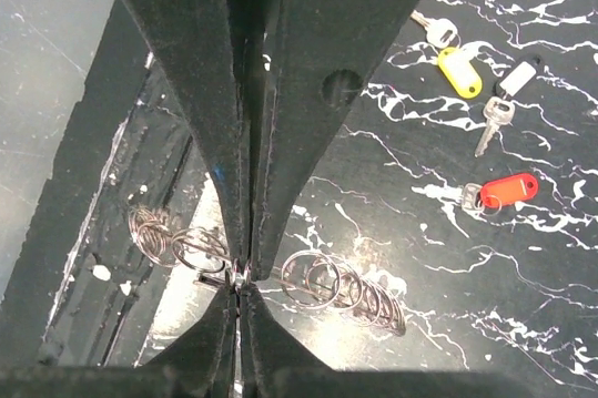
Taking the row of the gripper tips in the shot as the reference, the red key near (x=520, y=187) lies above it.
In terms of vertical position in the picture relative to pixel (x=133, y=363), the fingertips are further up.
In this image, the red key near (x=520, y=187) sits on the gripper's right.
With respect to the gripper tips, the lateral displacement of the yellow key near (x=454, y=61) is 186 mm right.
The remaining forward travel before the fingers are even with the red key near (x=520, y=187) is 193 mm.
